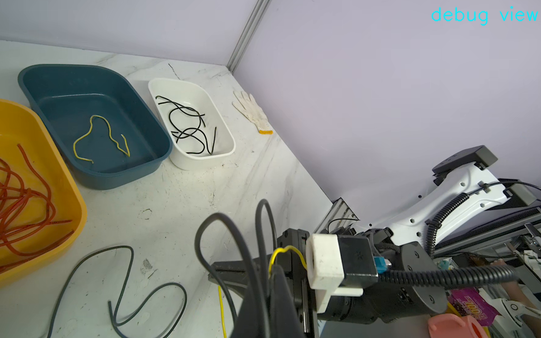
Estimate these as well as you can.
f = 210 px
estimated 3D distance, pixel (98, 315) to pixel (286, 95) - 79 cm.
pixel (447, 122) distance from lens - 59 cm.
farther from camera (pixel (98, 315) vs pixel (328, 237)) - Pixel (98, 315).
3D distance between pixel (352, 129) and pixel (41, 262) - 79 cm.
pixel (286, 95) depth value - 84 cm.
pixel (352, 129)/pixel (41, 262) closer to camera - Pixel (41, 262).
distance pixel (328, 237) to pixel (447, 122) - 65 cm.
